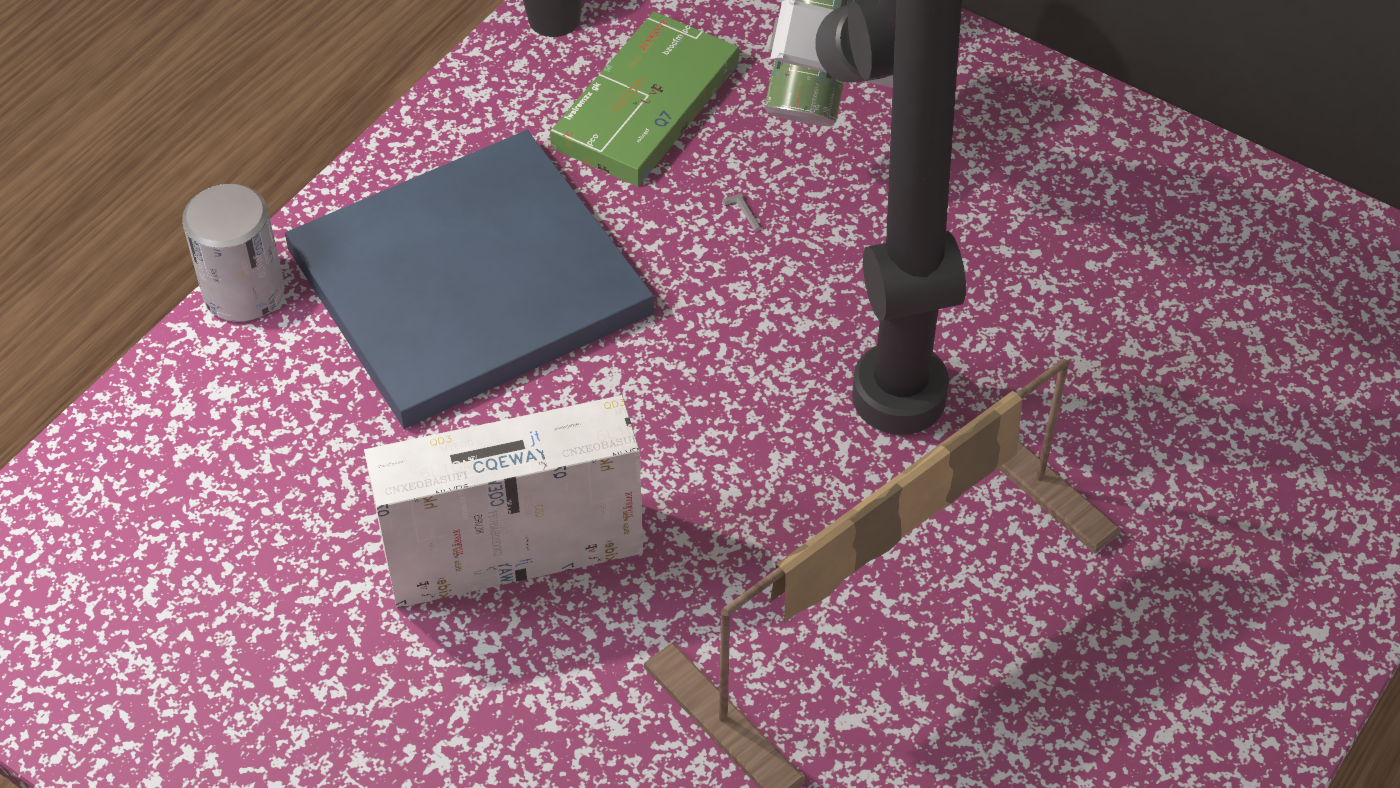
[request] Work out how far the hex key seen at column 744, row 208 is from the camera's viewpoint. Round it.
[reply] 2.1 meters
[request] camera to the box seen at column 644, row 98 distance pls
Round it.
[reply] 2.2 meters
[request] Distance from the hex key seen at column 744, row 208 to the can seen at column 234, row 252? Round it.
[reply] 0.5 meters
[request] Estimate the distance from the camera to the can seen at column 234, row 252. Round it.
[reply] 2.0 meters
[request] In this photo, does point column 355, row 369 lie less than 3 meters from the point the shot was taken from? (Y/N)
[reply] Y
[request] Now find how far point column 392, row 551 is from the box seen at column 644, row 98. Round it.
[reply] 0.6 meters
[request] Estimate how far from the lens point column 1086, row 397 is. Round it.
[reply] 2.0 meters
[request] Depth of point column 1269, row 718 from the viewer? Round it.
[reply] 1.8 meters
